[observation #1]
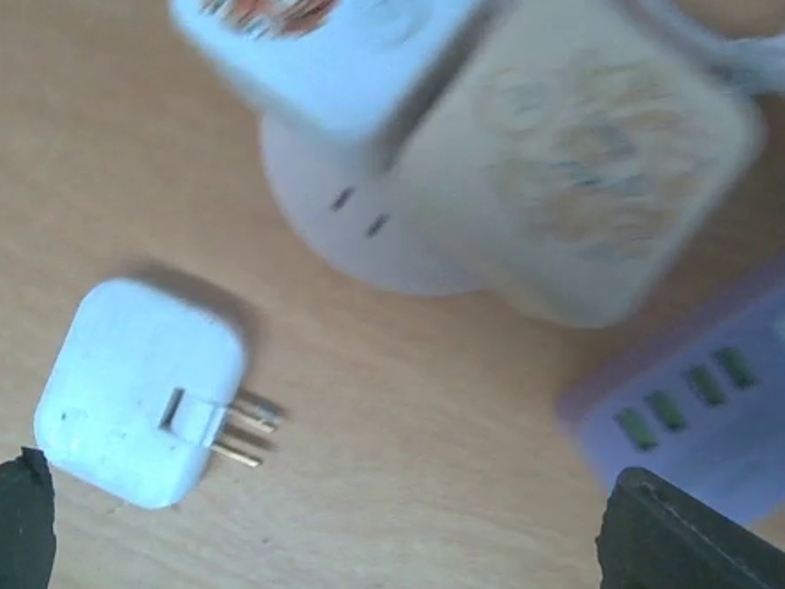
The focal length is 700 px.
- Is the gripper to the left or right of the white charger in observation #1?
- right
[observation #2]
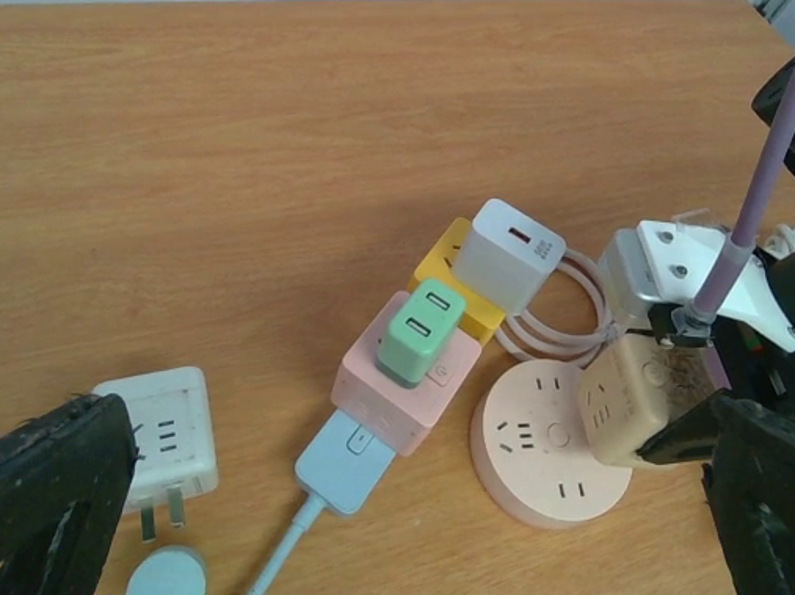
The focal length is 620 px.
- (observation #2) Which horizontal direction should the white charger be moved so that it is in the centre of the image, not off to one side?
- right
